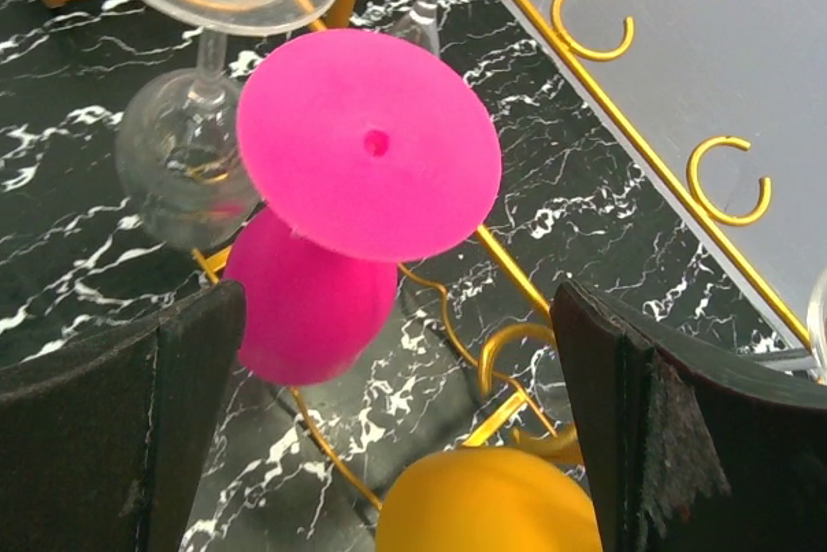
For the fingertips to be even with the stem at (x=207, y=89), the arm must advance 10 cm.
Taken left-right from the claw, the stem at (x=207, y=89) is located 8 cm left.
